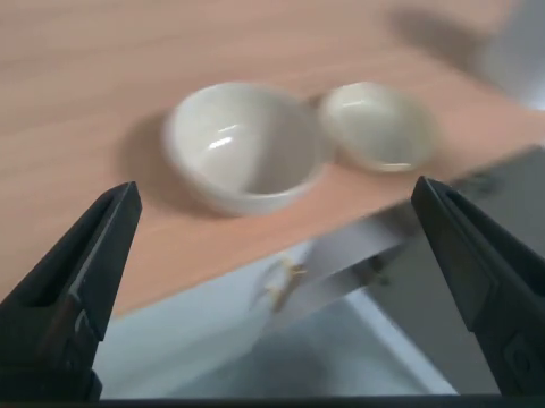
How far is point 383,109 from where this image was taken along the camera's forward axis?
495 millimetres

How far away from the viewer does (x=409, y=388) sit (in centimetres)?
103.2

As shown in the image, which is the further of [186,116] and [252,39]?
[252,39]

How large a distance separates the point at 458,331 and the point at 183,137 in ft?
2.59

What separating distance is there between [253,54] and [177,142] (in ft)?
0.83

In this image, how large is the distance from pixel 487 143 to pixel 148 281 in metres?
0.46

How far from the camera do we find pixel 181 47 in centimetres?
49.7

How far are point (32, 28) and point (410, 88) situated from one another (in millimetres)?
520

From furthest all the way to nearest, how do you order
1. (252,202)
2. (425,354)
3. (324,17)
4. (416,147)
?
(425,354), (324,17), (416,147), (252,202)

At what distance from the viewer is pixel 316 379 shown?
3.271 feet

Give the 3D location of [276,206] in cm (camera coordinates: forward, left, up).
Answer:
(32.1, -0.3, -0.2)

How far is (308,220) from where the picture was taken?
0.38 meters

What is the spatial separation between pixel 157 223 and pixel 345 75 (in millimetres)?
346

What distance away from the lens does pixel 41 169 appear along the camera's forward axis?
34.7cm

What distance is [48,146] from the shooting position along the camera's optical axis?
36.4 centimetres

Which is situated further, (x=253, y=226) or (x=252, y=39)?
(x=252, y=39)

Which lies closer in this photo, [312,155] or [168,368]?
[312,155]

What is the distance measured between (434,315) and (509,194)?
0.36 metres

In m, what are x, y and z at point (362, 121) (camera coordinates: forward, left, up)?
(0.473, -0.112, 0.103)

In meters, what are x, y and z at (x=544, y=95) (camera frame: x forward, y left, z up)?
(0.562, -0.397, 0.159)

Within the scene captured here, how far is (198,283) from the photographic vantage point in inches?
12.71

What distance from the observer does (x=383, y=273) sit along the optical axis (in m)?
0.96

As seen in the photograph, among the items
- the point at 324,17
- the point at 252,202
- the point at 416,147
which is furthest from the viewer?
the point at 324,17
